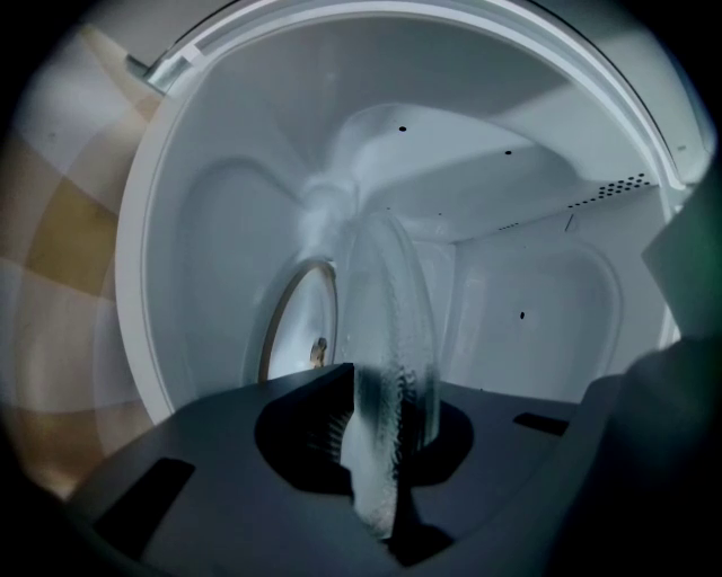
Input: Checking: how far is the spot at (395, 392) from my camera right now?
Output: Looks like 72 mm.
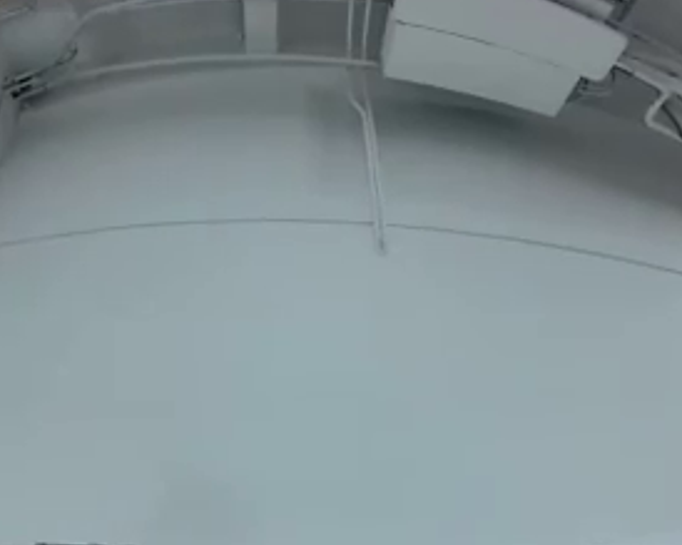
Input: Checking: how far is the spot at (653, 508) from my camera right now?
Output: Looks like 868 mm.
